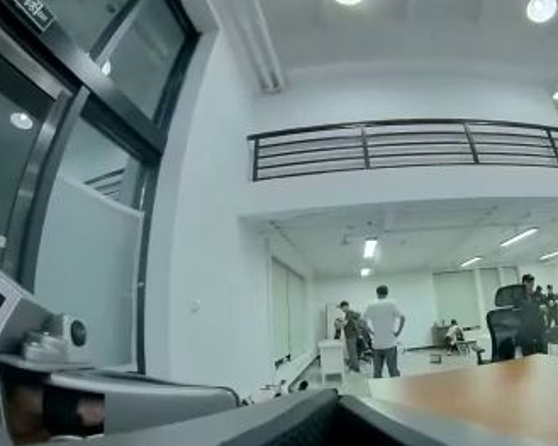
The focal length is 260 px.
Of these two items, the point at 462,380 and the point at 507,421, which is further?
the point at 462,380

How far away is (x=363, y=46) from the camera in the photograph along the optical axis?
3.326 metres

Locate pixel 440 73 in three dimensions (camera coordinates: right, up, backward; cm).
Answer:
(230.2, 242.9, -326.2)

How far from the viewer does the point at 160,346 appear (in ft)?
5.388

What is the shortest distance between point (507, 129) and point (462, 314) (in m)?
4.422

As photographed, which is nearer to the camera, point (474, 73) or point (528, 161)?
point (528, 161)

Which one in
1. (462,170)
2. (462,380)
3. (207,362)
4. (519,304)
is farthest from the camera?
(462,170)

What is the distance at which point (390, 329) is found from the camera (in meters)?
3.108

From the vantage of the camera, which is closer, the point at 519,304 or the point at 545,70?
the point at 519,304

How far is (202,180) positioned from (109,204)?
2.668 ft

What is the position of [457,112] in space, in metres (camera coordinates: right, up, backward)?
(2.355, 1.658, -2.955)

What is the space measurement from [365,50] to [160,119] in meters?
2.936

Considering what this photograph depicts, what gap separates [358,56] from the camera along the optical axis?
136.22 inches

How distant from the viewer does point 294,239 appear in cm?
447.9

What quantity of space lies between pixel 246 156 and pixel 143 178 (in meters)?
1.576

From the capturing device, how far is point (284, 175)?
10.600 feet

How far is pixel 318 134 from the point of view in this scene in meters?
3.318

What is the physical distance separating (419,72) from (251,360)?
15.525ft

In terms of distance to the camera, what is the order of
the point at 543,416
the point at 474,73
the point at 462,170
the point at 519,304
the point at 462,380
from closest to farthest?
the point at 543,416
the point at 462,380
the point at 519,304
the point at 462,170
the point at 474,73

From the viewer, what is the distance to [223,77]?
2.848 meters

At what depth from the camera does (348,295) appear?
6.043 metres

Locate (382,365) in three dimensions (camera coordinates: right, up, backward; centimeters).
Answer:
(141.4, -202.8, -306.5)

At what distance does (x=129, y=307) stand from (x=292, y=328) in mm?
4258
